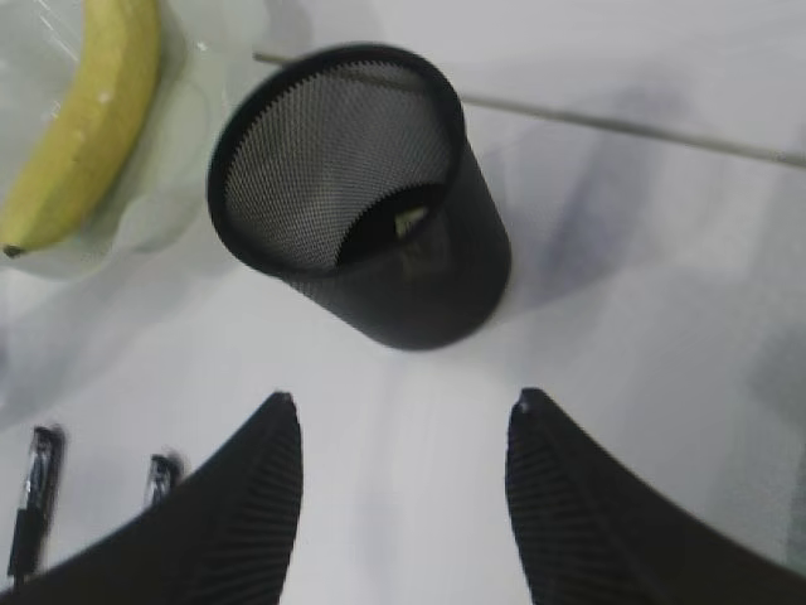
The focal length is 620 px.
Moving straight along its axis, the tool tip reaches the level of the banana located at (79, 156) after two hundred twenty-two millimetres.
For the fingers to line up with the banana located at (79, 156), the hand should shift one hundred fifty-nine millimetres left.
